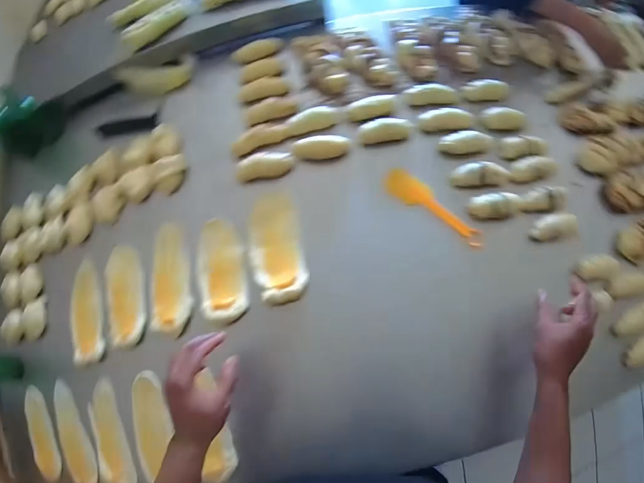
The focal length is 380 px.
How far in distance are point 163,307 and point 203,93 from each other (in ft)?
1.480

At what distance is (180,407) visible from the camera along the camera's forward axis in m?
0.391

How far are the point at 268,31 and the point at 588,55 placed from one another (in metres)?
0.736

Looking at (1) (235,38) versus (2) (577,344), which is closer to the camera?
(2) (577,344)

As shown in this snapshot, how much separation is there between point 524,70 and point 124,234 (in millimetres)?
878

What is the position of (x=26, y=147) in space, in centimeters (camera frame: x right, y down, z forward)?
(-76.3, -26.5, 75.0)

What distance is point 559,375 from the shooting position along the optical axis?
14.92 inches

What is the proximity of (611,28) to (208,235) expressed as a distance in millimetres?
1090

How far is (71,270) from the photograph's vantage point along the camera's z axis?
65.7cm

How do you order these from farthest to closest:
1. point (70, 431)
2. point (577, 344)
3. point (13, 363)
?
point (13, 363)
point (70, 431)
point (577, 344)

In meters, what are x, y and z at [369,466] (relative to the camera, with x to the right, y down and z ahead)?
(0.080, 0.364, 0.538)

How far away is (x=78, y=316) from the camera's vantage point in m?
0.619

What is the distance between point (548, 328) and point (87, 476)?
80.1 centimetres

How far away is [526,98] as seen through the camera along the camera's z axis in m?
0.638

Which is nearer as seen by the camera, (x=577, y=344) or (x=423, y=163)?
(x=577, y=344)

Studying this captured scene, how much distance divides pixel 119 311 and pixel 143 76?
525 millimetres

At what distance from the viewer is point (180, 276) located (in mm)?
616

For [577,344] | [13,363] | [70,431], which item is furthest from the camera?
[13,363]

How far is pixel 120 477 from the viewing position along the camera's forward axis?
0.507 metres

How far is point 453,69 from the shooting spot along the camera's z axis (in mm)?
672

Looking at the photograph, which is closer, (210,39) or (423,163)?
(423,163)

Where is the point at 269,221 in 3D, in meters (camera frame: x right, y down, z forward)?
(-0.087, -0.033, 0.635)

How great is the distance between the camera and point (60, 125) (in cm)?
76.0
